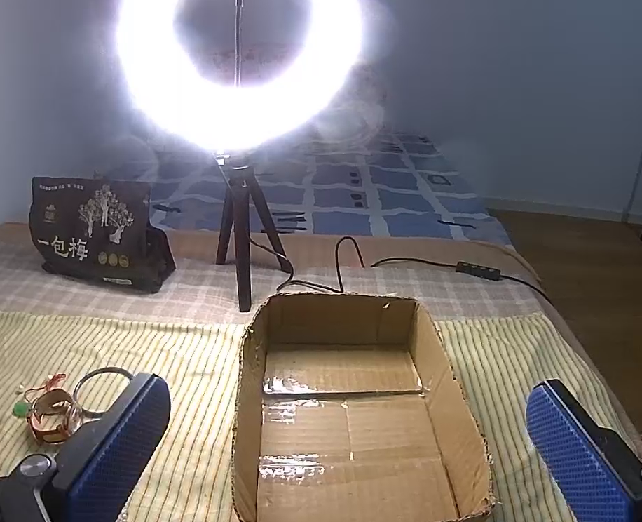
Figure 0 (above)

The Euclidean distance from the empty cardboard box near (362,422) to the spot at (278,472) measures 9 cm.
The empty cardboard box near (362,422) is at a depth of 37 cm.
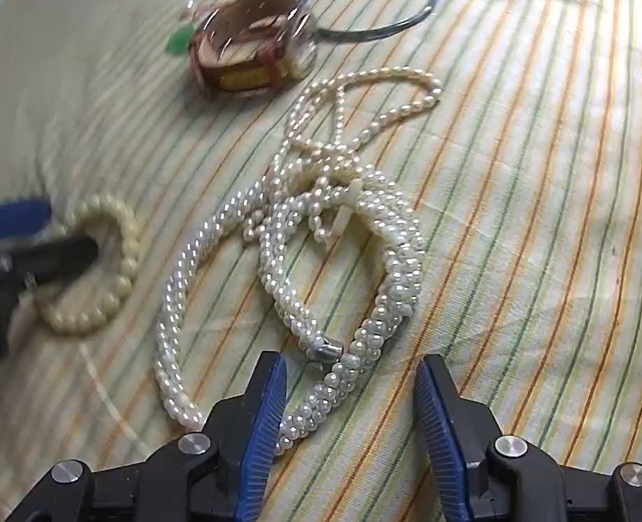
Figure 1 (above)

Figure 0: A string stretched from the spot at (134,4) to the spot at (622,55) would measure 202 cm.
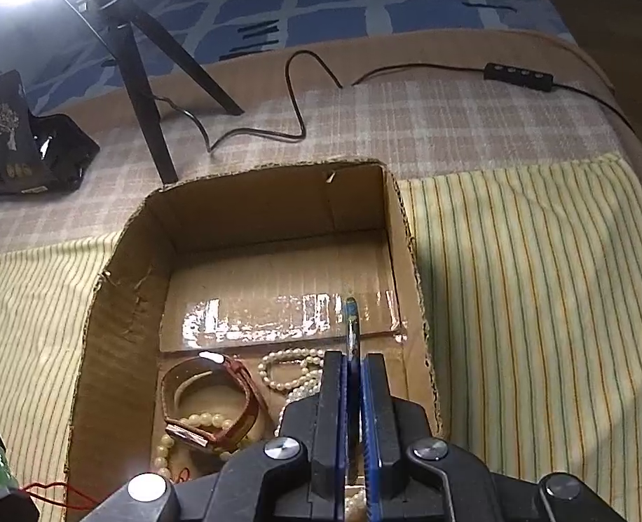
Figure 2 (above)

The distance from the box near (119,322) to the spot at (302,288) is 12 cm.
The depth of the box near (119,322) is 24 cm.
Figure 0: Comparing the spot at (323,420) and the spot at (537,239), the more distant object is the spot at (537,239).
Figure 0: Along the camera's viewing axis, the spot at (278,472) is 32 cm out.
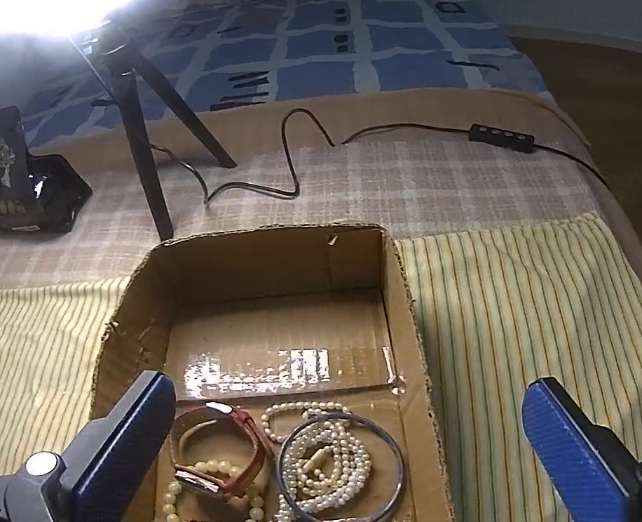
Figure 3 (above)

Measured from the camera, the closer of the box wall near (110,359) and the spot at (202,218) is the box wall near (110,359).
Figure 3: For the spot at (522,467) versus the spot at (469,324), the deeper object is the spot at (469,324).
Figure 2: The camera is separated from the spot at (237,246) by 30 cm.
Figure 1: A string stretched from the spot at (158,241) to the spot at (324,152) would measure 7 cm.
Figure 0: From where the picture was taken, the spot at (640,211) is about 179 cm away.
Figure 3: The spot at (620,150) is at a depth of 91 cm.
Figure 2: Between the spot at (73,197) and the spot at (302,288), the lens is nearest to the spot at (302,288).
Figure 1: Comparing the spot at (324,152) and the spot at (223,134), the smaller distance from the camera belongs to the spot at (324,152).
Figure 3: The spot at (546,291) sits 28 cm from the camera.
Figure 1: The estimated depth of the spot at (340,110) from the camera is 16 cm.
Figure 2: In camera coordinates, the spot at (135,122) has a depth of 46 cm.
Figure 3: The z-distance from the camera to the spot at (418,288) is 31 cm.
